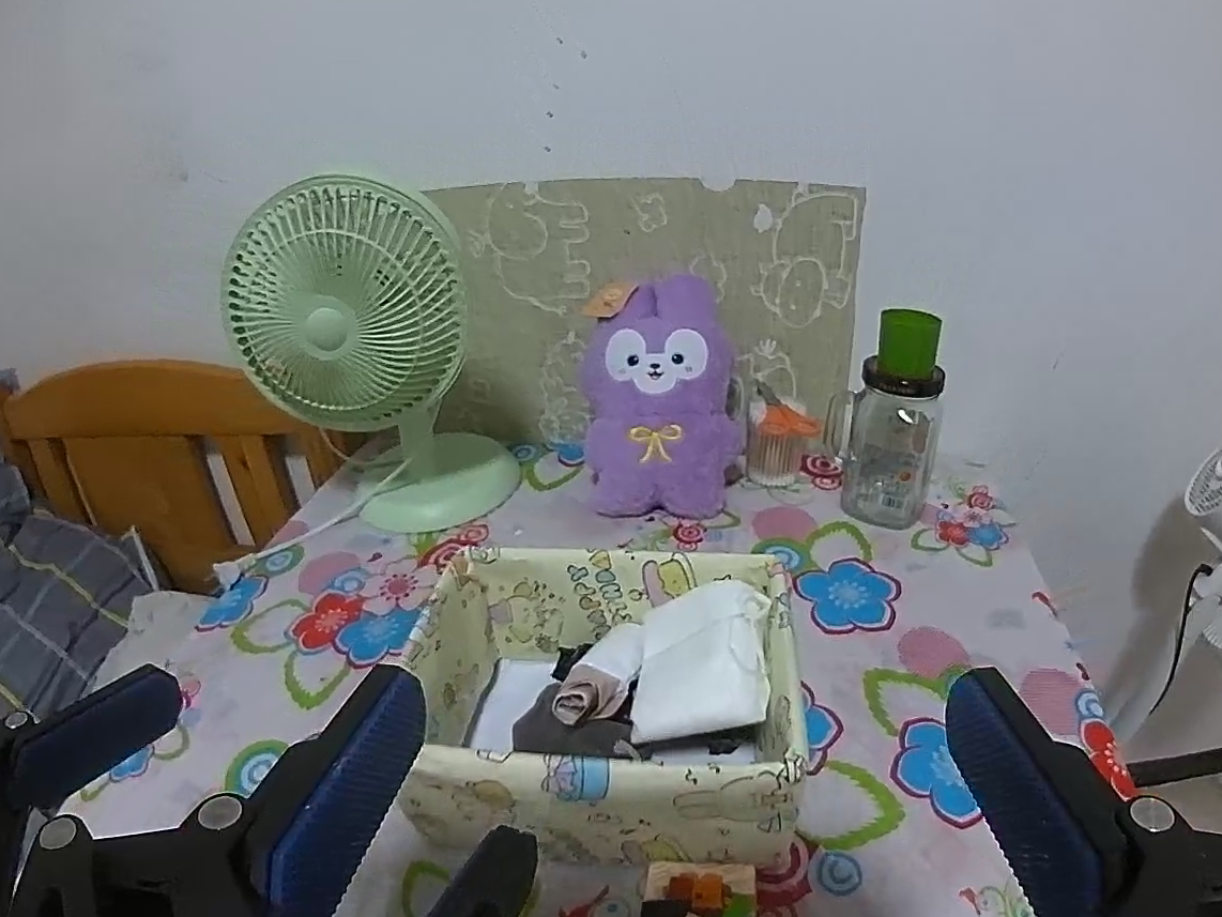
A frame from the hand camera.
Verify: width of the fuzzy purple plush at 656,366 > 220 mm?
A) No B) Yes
A)
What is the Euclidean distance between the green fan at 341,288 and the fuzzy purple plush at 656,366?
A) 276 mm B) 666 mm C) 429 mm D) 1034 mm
A)
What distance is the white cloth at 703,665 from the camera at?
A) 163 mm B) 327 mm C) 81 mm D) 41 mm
B)
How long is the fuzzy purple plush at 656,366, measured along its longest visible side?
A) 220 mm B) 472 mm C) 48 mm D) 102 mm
A)
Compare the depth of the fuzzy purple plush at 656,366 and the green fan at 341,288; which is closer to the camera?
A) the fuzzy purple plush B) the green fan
B)
